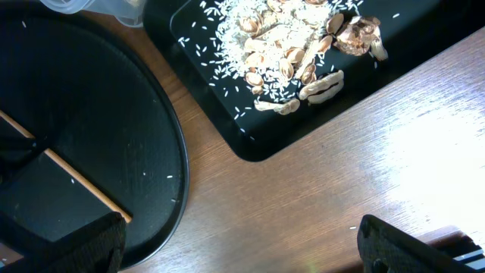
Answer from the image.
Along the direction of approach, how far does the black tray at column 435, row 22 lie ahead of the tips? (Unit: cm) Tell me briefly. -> 18.4 centimeters or so.
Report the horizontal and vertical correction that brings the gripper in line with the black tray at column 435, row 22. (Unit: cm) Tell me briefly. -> I'd say 18.3 centimeters to the right and 7.3 centimeters up.
